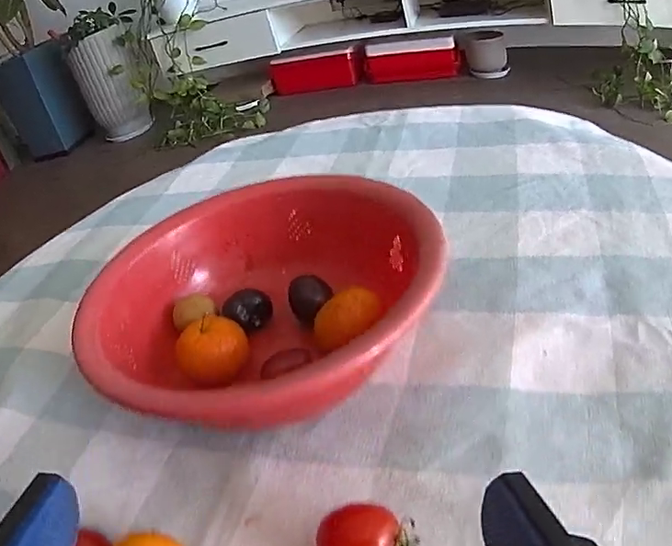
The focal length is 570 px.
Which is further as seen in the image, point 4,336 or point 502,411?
point 4,336

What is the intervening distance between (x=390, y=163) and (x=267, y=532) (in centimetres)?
33.5

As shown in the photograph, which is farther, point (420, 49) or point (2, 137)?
point (2, 137)

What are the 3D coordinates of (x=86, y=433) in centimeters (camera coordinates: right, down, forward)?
(-14.1, 9.0, 28.7)

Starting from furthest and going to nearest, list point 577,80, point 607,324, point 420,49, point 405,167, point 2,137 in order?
point 2,137, point 420,49, point 577,80, point 405,167, point 607,324

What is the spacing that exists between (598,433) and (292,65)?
211.1cm

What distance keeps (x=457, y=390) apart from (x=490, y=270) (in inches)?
3.81

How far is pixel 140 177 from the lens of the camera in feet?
6.308

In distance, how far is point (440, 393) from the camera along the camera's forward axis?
26.3cm

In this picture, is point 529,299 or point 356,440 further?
point 529,299

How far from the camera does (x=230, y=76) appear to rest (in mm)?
2276

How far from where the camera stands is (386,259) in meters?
0.321

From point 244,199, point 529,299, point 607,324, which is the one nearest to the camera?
point 607,324

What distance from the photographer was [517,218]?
37.1cm

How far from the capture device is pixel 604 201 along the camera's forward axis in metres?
0.366

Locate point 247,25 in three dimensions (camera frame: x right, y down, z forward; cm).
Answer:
(-30.7, -92.8, 193.7)

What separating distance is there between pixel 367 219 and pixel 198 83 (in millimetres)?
1928

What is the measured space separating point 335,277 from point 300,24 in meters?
2.057

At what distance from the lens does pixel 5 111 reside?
7.534ft

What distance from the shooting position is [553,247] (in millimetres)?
336

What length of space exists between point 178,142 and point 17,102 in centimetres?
92.5

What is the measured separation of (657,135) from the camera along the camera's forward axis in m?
1.425

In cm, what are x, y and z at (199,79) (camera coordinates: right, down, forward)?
(-50.8, -75.1, 202.9)
